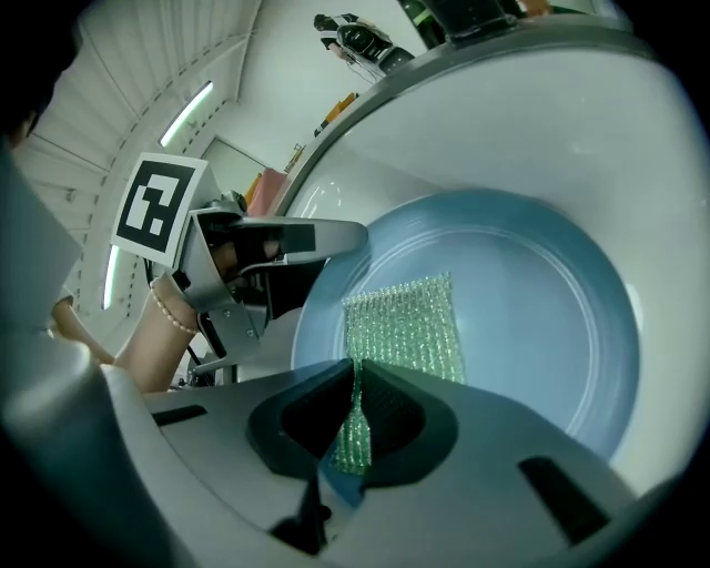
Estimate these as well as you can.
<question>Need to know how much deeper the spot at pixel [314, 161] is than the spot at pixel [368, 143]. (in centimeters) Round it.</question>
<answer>4</answer>
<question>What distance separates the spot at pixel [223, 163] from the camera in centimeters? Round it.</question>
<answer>256</answer>
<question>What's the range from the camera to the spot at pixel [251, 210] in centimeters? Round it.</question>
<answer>95</answer>
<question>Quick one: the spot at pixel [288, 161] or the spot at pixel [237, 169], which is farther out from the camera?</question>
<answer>spot at pixel [288, 161]</answer>
